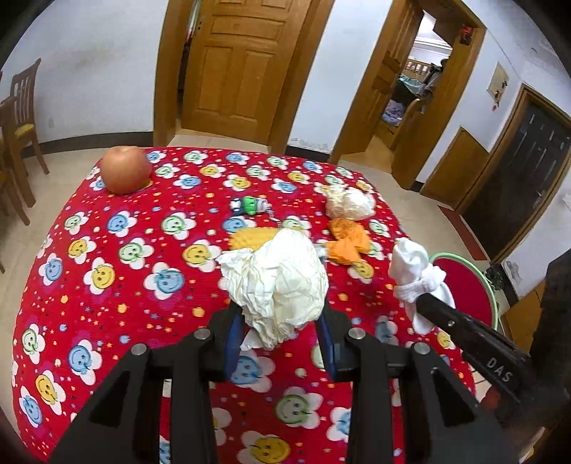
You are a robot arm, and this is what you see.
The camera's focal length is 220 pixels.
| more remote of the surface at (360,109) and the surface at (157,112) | the surface at (360,109) |
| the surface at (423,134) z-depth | 160.4 centimetres |
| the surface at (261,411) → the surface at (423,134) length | 228.3 centimetres |
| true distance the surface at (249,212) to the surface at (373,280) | 17.4 centimetres |
